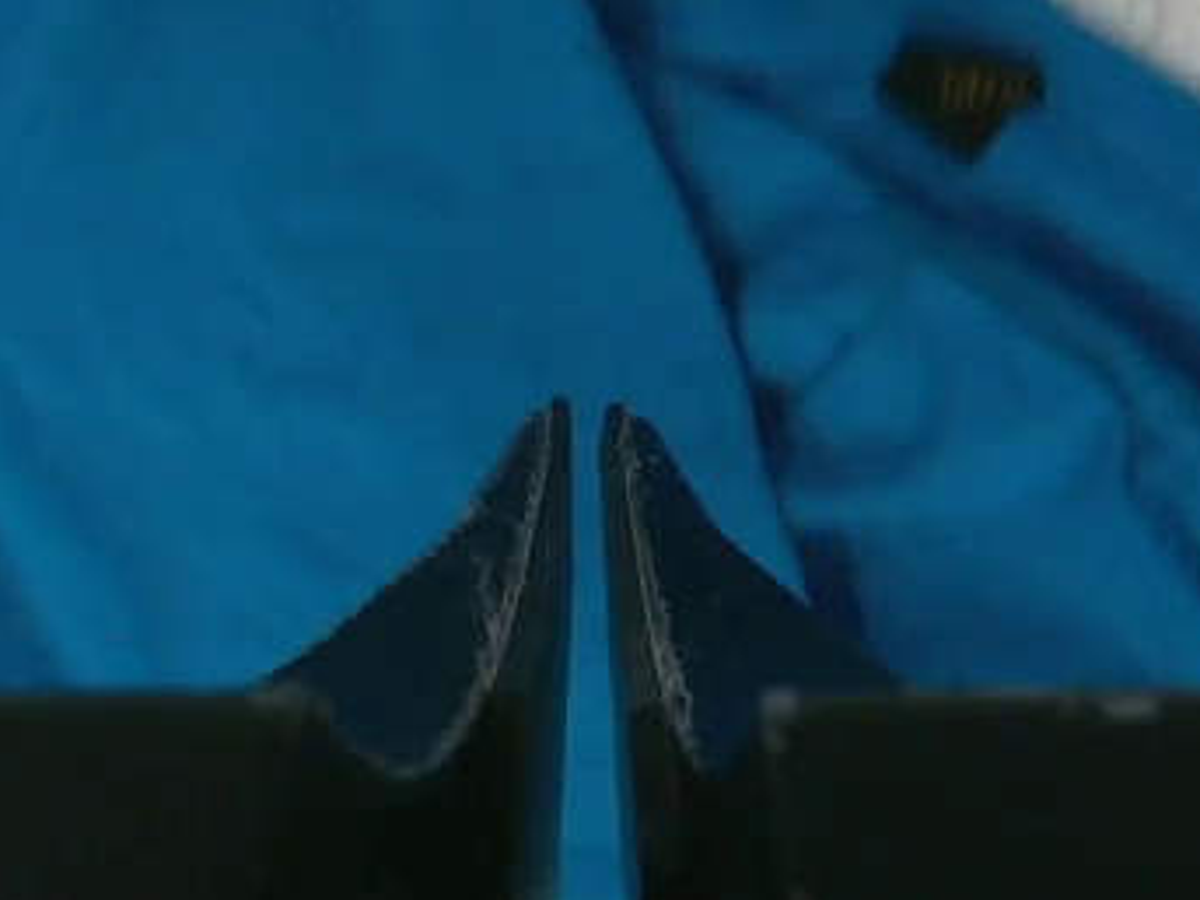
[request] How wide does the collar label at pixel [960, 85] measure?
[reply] ~1.7 cm
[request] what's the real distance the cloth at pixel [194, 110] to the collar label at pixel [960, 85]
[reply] ~11.7 cm
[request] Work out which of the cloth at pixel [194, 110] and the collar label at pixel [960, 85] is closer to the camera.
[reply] the collar label
